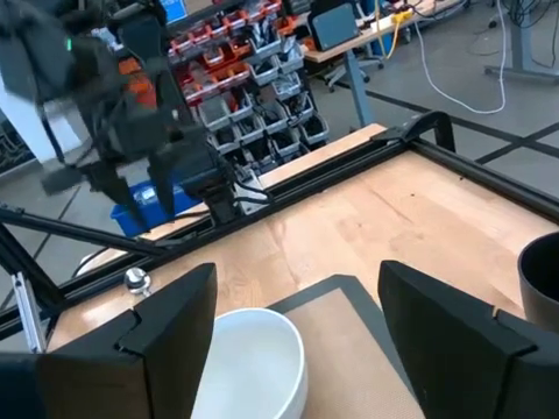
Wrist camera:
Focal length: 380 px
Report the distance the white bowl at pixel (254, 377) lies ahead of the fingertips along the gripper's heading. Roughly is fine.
22 centimeters
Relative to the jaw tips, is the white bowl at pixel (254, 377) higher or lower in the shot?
lower
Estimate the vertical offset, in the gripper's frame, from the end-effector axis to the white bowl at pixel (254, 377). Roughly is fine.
26 centimeters down
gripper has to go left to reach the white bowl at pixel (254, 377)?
yep
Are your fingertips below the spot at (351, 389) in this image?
nope
